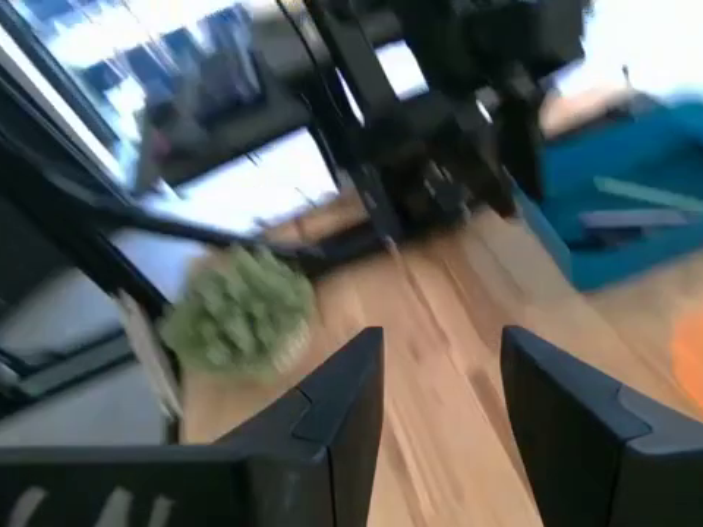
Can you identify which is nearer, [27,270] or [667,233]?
[667,233]

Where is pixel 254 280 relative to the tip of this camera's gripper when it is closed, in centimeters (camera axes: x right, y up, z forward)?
(-11.9, 0.2, 38.4)

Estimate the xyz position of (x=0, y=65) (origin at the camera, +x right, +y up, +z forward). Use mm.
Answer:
(-1802, 1026, 2644)

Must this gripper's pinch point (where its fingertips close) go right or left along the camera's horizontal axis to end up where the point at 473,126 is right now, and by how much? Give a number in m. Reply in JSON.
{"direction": "right", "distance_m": 0.058}

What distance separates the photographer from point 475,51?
29.7cm

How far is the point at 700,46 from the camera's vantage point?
218.1 centimetres

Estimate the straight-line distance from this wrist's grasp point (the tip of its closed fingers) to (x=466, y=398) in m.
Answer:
0.38

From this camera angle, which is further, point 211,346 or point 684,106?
point 684,106

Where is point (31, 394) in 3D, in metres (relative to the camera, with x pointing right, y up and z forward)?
(-0.421, -0.174, 0.672)

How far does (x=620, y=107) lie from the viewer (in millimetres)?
665

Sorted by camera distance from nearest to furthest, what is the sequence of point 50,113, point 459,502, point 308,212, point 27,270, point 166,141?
1. point 459,502
2. point 308,212
3. point 166,141
4. point 27,270
5. point 50,113

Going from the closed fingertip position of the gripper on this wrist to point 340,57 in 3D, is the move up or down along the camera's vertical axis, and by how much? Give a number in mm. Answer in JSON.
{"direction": "up", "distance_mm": 244}

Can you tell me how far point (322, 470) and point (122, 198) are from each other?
1.837 ft

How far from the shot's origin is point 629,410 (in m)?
0.06

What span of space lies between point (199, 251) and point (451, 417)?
338 mm

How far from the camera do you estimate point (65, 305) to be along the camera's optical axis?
8.289 ft

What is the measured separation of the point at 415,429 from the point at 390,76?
0.39 m

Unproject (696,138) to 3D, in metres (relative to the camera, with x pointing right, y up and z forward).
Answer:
(0.440, 0.160, 0.556)

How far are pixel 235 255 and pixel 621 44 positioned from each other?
2.78 meters

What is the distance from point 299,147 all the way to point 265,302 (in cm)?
51.3

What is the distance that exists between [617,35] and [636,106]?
240.6 cm

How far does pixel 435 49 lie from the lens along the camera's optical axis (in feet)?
1.01

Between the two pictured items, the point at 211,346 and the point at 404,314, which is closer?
the point at 211,346

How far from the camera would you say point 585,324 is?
1.518 ft

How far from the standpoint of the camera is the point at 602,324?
455 mm

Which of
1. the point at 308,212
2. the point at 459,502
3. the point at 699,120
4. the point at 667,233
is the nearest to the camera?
the point at 459,502

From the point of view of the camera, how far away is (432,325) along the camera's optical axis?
531mm
